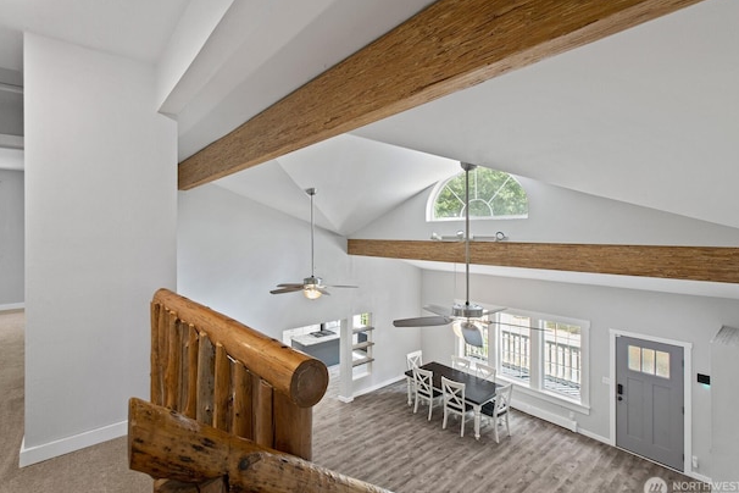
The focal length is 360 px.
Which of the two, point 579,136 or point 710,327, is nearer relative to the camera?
point 579,136

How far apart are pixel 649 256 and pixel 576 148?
2.05 m

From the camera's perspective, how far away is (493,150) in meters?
2.73

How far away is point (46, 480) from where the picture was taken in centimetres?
195

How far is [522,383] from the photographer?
6.90 metres

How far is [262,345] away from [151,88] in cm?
230

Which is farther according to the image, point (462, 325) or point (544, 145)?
point (462, 325)

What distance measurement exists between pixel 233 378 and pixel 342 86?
49.9 inches

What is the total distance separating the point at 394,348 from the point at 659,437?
4.66 metres

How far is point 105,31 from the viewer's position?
198 centimetres

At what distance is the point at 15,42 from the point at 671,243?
17.2 ft

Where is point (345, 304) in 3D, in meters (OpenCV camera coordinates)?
(-0.48, 1.16, 7.26)

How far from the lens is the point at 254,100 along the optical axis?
2.23 meters

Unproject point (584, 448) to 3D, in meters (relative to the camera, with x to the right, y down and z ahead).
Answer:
(3.37, 3.16, 5.74)

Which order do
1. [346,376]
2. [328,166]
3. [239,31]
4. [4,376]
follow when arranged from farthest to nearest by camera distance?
[346,376]
[328,166]
[4,376]
[239,31]

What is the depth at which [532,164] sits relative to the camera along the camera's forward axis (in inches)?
110

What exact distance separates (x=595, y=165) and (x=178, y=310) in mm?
2622

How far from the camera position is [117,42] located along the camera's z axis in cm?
210

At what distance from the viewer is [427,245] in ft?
18.8

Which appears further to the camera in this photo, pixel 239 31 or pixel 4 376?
pixel 4 376

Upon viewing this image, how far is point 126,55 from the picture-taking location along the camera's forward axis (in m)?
2.25

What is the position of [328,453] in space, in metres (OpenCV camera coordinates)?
(-0.63, 3.18, 5.60)

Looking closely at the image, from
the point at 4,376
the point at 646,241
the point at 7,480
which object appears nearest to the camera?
the point at 7,480
